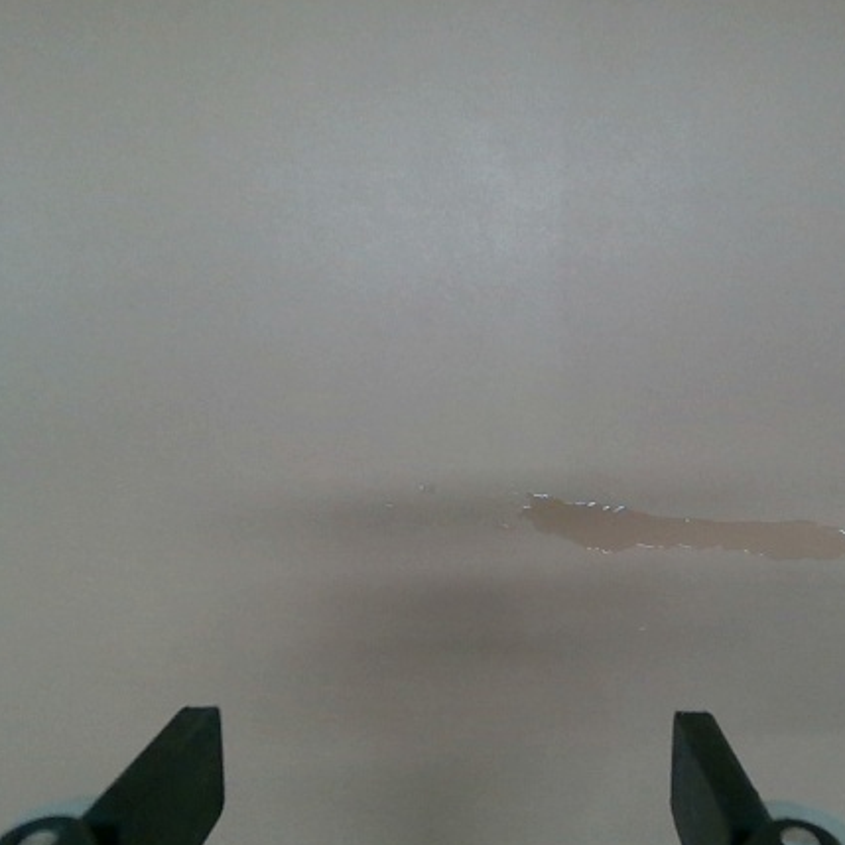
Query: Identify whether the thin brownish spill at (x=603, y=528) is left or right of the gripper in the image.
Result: Right.
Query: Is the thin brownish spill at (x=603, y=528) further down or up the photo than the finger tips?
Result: In the photo, the thin brownish spill at (x=603, y=528) appears further up.
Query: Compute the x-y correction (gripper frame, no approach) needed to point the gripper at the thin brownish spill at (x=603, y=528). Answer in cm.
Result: Go 8.9cm to the right and 4.1cm down.
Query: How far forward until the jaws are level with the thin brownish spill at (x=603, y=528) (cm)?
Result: 41.3cm ahead.
